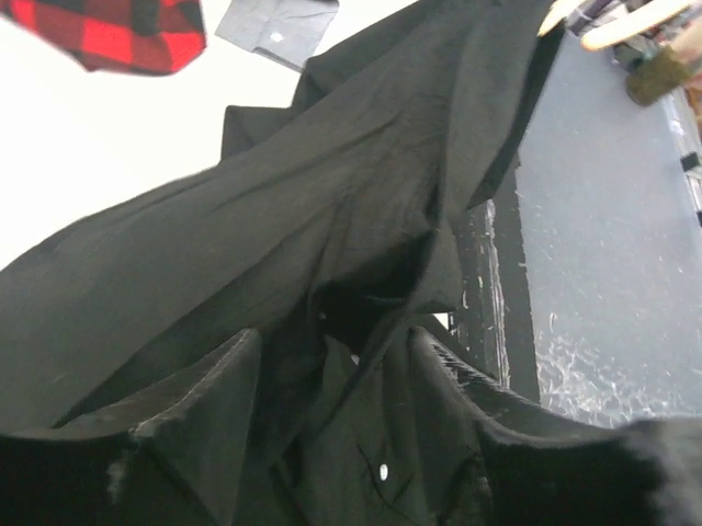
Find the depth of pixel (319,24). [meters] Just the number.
0.546
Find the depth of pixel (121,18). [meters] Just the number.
0.417
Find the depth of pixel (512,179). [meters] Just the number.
0.575
